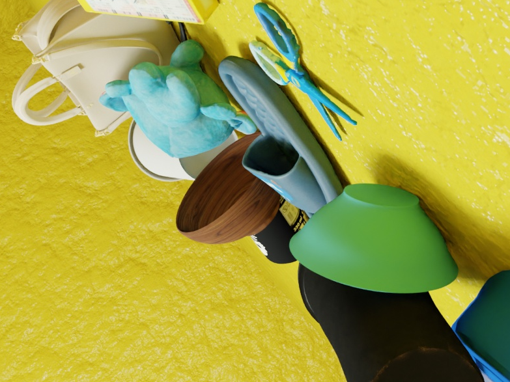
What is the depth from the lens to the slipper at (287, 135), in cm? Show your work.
Opposite edges: (220, 62), (318, 210)
Physical size parallel to the image plane ≈ 16.7 cm
Apparent size = √((318 - 220)² + (210 - 62)²) = 178 px
Focal length ≈ 600 px
Depth = focal length · physical size / apparent size = 600 · 16.7 / 178 = 56.3 cm
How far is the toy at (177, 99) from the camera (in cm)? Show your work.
Opposite edges: (140, 62), (202, 153)
Physical size parallel to the image plane ≈ 11.9 cm
Apparent size = √((202 - 140)² + (153 - 62)²) = 110 px
Depth = focal length · physical size / apparent size = 600 · 11.9 / 110 = 64.9 cm
